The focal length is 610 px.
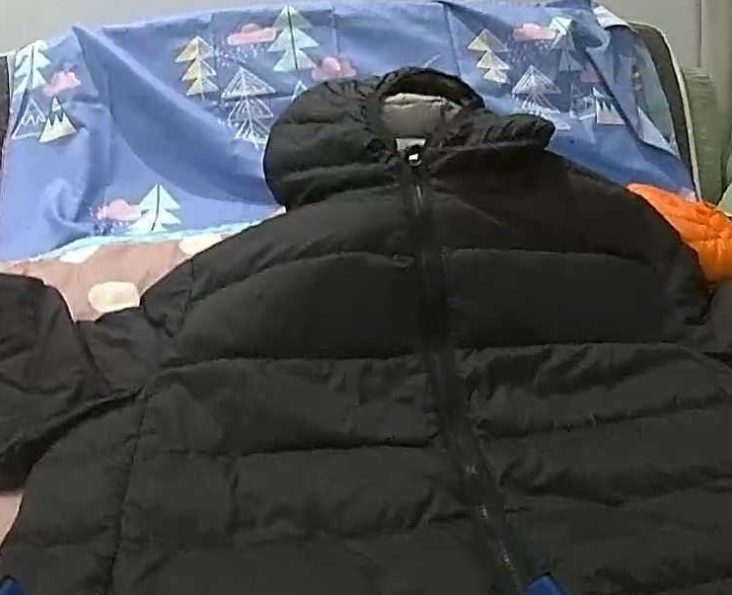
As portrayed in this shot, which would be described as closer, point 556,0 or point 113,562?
point 113,562

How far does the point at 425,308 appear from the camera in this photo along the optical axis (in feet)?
1.217

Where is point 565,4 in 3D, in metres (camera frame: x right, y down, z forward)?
(0.478, -0.693, 1.249)

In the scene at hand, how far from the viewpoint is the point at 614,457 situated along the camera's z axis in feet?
0.960

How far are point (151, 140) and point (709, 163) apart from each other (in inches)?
49.50

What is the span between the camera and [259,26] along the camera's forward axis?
115.3 cm

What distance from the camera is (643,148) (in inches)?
47.09

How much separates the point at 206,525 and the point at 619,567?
0.179m

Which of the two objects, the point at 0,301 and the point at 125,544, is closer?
the point at 125,544

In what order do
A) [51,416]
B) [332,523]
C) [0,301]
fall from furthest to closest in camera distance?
1. [0,301]
2. [51,416]
3. [332,523]

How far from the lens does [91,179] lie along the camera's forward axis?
1.073 m

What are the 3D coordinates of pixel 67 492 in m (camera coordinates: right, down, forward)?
(-0.142, 0.090, 0.253)

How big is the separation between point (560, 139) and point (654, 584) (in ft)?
3.594

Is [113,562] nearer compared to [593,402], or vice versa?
[113,562]

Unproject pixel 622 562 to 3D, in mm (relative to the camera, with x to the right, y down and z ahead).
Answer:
(111, 103, 219)

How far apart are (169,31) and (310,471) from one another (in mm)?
1137

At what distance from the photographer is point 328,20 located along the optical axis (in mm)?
1165

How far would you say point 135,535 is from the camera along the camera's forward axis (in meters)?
0.234

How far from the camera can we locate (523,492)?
0.911 ft

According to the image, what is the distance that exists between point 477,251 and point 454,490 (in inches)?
6.59

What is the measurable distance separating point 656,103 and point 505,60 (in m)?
0.368

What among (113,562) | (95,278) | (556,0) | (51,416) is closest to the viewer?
(113,562)

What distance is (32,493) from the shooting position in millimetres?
251
